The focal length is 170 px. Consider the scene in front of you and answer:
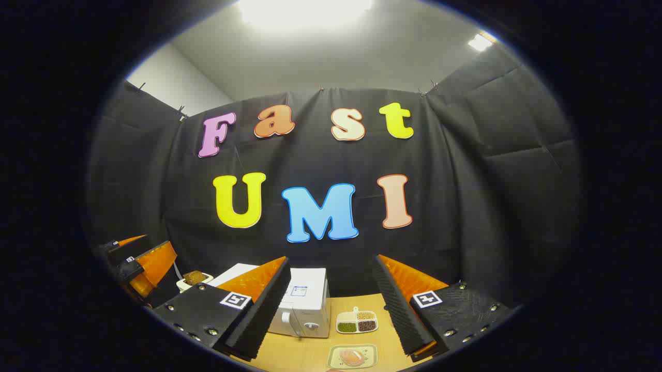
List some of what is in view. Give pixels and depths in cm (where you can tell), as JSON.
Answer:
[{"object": "boxy white microwave", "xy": [302, 305], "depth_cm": 34.3}, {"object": "shallow food tray", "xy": [353, 356]}, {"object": "sectioned dish", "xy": [356, 321]}, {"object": "smooth wooden table", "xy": [310, 353]}]

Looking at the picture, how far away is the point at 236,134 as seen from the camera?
784mm

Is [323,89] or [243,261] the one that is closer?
[243,261]

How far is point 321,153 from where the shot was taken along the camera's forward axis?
806 mm

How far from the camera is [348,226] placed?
758 mm

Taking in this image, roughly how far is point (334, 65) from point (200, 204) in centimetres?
222.1

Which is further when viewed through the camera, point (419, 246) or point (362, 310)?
point (419, 246)

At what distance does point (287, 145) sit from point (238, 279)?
0.797 m

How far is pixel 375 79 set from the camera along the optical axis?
176.9cm

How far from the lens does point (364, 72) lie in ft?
5.373

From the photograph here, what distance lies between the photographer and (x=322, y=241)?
746 mm

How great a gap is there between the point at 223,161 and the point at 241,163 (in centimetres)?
12.3

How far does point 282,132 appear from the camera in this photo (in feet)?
2.611

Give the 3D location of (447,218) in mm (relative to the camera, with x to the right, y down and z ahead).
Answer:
(593, 170, 684)

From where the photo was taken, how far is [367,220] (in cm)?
76.3

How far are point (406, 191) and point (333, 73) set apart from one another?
2032 millimetres

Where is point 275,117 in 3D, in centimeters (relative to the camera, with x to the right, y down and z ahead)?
(-31.7, -46.0, 80.6)

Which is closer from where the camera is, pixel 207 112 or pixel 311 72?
pixel 207 112
